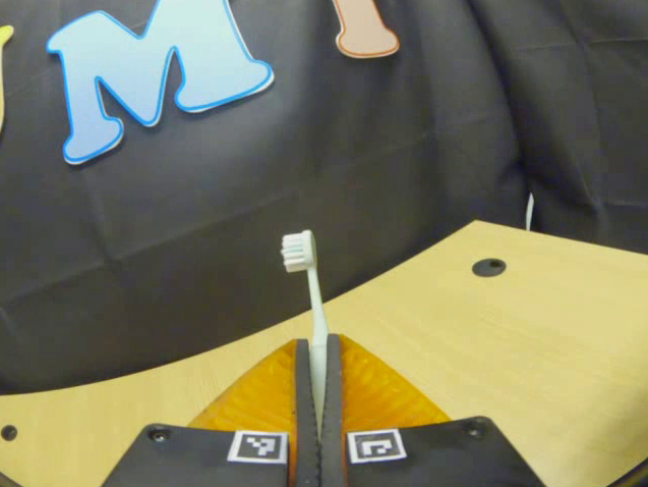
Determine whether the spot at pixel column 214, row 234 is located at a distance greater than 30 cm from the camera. yes
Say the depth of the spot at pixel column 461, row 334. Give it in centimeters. around 37.4 cm
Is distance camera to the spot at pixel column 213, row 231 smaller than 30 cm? no
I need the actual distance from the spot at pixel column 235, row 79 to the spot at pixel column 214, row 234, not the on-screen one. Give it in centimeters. around 31.7 cm
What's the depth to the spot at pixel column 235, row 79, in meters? around 0.494 m
